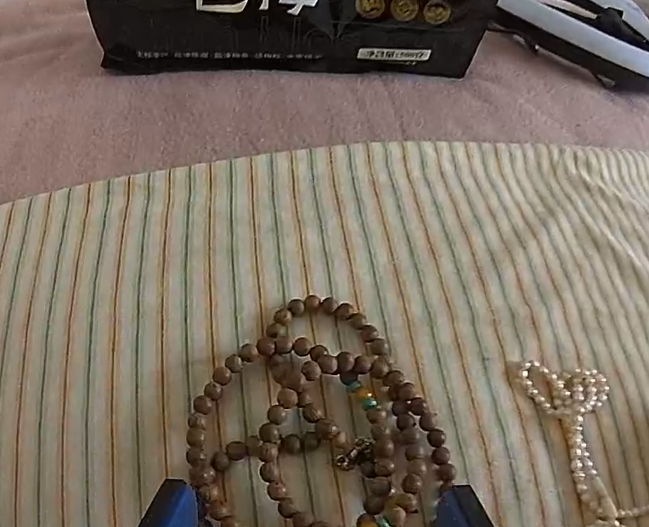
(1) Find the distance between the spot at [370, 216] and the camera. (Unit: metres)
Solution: Close to 0.237 metres.
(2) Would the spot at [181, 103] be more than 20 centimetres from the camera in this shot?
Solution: Yes
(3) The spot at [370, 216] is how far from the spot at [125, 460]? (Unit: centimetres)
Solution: Close to 14.6 centimetres.
